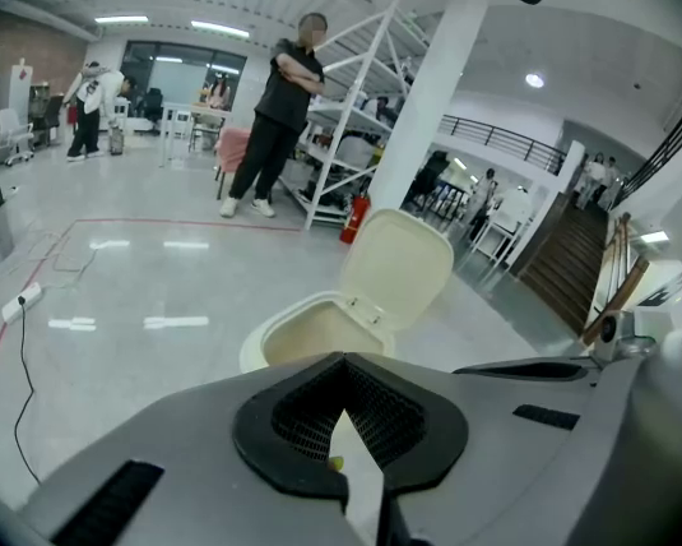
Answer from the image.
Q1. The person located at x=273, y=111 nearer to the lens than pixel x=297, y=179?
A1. yes

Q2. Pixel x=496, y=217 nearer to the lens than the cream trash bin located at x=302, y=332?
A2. no

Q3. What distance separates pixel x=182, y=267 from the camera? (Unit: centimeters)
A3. 75.7

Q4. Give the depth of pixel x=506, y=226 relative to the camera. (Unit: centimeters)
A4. 177.2

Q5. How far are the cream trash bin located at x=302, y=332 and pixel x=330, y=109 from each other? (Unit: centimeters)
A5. 158.8

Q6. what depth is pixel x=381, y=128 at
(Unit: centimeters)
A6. 131.4

